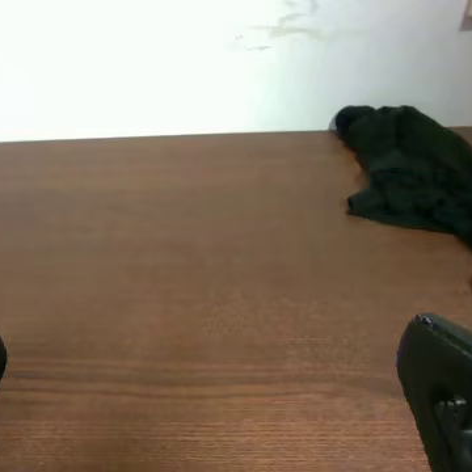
distance, fingertips to the black garment at 439,190	424 mm
